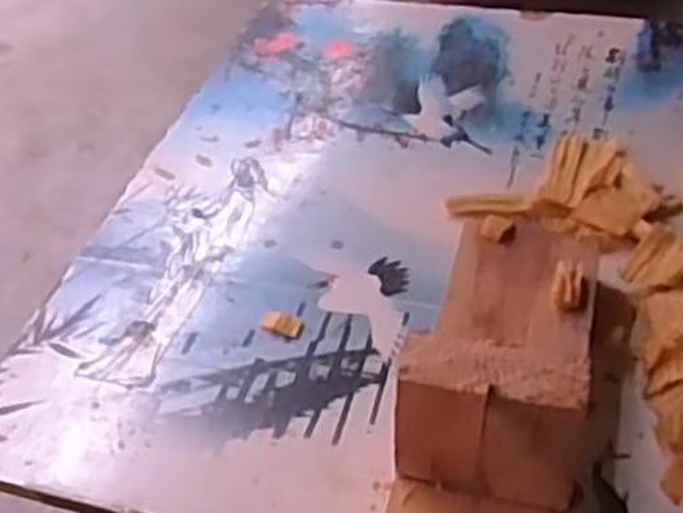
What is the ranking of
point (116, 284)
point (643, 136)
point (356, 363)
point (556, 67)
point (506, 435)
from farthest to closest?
point (556, 67) > point (643, 136) > point (116, 284) > point (356, 363) > point (506, 435)

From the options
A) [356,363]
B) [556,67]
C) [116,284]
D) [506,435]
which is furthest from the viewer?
[556,67]

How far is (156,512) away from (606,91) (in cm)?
49.5

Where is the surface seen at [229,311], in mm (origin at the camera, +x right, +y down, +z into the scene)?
(-73, 36, 618)

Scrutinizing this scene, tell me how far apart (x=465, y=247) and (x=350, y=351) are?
0.315 feet

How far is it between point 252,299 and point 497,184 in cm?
20.2

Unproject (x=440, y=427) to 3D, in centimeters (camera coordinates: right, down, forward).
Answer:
(4.5, 7.7, 43.6)

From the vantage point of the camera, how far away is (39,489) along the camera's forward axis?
52.2 cm

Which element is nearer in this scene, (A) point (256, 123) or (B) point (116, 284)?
(B) point (116, 284)

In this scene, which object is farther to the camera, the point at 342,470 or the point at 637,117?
the point at 637,117

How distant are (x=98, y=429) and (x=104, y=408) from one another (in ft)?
0.06

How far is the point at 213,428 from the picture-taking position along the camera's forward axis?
546mm

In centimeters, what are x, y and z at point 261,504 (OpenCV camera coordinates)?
(-4.2, 13.2, 50.5)

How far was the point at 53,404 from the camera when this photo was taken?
0.56m

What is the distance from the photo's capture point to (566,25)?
0.86 meters

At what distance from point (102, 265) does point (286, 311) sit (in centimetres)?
14.0

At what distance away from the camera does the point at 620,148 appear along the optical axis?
2.359 ft

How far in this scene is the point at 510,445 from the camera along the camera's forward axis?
1.420 ft

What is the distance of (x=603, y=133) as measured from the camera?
0.74 m

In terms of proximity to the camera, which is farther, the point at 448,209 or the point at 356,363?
the point at 448,209

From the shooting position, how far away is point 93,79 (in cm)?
180.2

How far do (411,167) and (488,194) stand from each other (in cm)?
7.2

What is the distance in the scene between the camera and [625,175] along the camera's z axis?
681 mm
